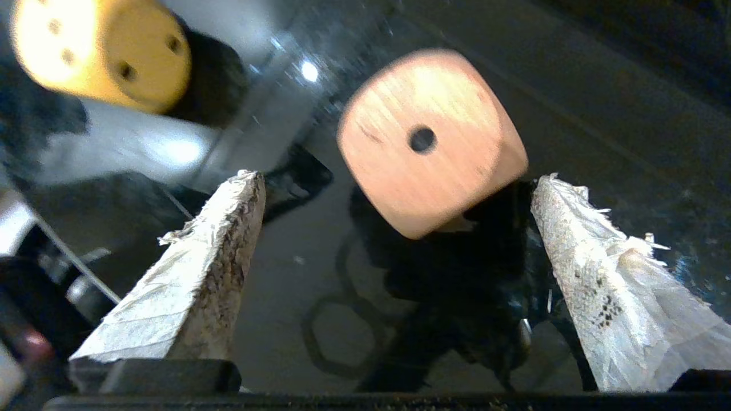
measured depth of the yellow die at (x=102, y=51): 153 mm
extra depth of point (x=192, y=133) over the tan die at (x=428, y=137): 87 mm
point (x=137, y=241) distance from viewpoint: 218 mm
closer to viewer point (x=442, y=200) vs point (x=199, y=40): point (x=442, y=200)
